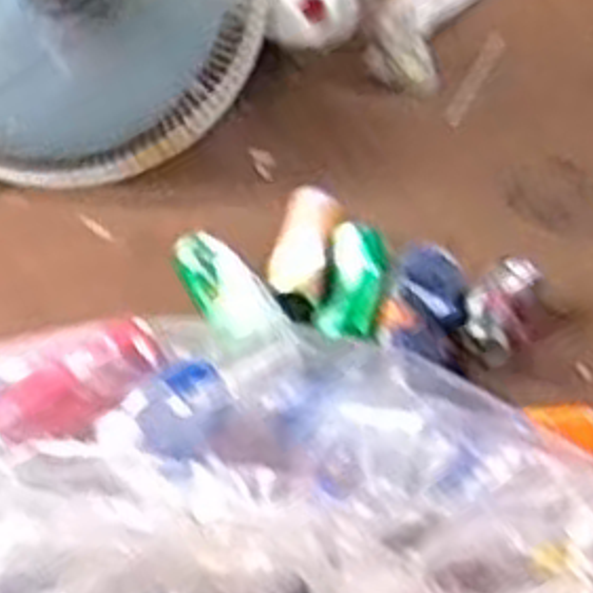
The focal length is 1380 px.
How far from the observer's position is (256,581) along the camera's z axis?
2.905ft

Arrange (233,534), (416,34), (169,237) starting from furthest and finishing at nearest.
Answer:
(416,34) > (169,237) > (233,534)

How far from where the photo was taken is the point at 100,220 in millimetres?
1430

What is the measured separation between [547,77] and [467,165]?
160mm

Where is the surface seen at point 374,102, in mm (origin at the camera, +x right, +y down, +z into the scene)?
(89, -221, 1560)

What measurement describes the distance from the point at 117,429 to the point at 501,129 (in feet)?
2.277

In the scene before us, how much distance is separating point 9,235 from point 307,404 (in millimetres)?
444

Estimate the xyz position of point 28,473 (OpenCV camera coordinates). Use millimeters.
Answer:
(-170, 113, 906)

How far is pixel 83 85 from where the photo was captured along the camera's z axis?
56.03 inches

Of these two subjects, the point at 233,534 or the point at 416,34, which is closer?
the point at 233,534

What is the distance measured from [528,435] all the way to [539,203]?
44.0cm

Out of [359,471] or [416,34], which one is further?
[416,34]

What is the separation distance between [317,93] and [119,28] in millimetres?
243

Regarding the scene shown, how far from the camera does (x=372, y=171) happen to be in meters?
1.559

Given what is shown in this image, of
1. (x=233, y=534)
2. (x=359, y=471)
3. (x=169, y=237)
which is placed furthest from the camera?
(x=169, y=237)

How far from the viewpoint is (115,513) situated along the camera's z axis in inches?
35.19

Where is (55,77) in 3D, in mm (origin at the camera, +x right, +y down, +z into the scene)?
(-245, -224, 1422)

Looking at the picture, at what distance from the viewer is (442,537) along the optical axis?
3.401 ft

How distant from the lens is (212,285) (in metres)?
1.346

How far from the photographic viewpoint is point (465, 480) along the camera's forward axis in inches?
41.11

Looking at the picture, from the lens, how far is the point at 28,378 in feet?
3.478

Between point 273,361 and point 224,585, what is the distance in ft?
0.955

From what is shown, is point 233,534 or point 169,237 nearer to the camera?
point 233,534
